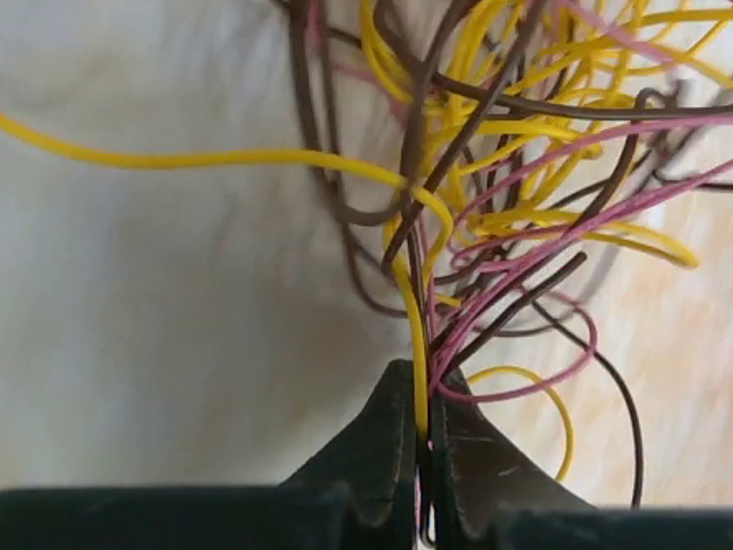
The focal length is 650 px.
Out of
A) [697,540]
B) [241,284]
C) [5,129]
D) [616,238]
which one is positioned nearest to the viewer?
[697,540]

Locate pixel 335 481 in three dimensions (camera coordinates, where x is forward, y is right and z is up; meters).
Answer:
(0.080, -0.004, -0.026)

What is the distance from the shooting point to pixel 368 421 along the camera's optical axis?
0.103m

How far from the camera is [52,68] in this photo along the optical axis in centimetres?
9.9

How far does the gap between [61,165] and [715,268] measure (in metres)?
0.252

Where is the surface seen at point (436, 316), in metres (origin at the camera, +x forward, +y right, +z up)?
(0.136, 0.015, -0.009)

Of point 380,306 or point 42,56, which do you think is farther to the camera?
point 380,306

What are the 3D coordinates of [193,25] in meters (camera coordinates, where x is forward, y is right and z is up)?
(0.109, -0.028, 0.041)

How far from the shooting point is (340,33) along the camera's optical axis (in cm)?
12.7

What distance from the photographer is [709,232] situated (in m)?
0.250

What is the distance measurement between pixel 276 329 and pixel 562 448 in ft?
0.414

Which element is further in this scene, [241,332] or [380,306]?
[380,306]

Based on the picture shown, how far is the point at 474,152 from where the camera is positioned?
0.150 meters

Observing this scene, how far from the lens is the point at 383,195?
0.466 feet

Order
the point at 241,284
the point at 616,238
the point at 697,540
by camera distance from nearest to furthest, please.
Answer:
the point at 697,540 < the point at 241,284 < the point at 616,238

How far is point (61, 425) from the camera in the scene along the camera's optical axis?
110mm

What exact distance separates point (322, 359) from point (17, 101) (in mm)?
74

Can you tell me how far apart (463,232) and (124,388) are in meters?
0.078

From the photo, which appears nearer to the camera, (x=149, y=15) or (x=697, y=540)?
(x=697, y=540)

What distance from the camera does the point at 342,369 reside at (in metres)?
0.145

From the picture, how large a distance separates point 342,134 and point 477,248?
0.130ft

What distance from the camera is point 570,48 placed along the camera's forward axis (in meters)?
0.147

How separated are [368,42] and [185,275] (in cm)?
5.7
